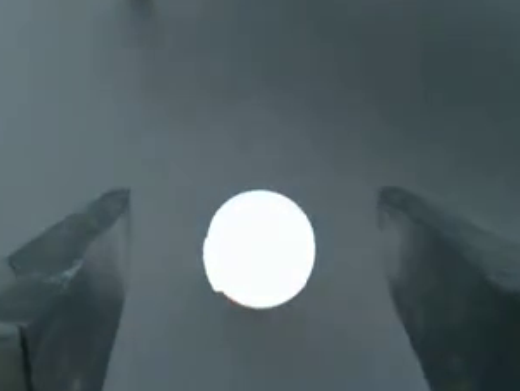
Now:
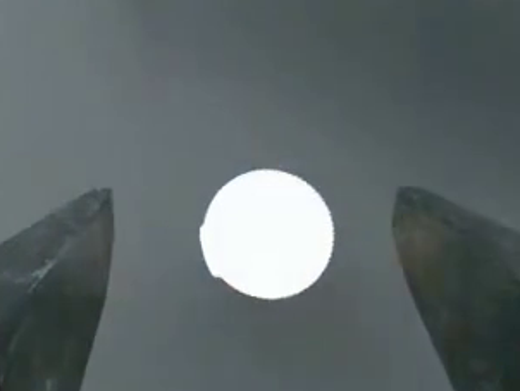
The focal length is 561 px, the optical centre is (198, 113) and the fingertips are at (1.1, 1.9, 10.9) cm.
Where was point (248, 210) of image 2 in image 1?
[242, 230]
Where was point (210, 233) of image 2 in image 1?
[212, 250]
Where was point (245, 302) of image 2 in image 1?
[242, 312]
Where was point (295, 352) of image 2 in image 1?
[287, 357]
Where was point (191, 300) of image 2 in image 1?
[196, 311]
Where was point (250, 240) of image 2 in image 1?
[246, 255]
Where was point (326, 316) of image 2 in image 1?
[314, 322]
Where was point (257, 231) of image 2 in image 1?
[251, 242]
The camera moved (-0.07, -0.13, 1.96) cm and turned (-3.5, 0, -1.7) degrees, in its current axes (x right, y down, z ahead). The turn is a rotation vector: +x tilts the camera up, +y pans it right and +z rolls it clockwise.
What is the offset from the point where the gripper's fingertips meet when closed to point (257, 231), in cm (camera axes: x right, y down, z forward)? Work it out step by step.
Same point in image 1: (251, 242)
Lens distortion: small
With the camera's turn undone = (251, 242) rotated by (3.5, 0, 1.7) degrees = (247, 208)
Disparity in y = 208 - 231 = -23 px
Pixels from centre = 208 - 113 = 95 px
Depth = (focal length * move down - pixels from centre * move ahead) / disparity = (561 * (-0.13) - 95 * 1.96) / (-23) = (-72.93 - 186.2) / (-23) = -259.13 / (-23) = 11.3 cm
Right of the camera = (x - centre x) * depth / focal length = (257 - 198) * 11.3 / 561 = 1.2 cm
Down from the camera = (y - centre y) * depth / focal length = (231 - 113) * 11.3 / 561 = 2.4 cm
Offset = (right, down, depth) - fingertips = (1.2, 2.4, 11.3) - (1.1, 1.9, 10.9) = (0.1, 0.5, 0.4) cm
Between the fingers? yes
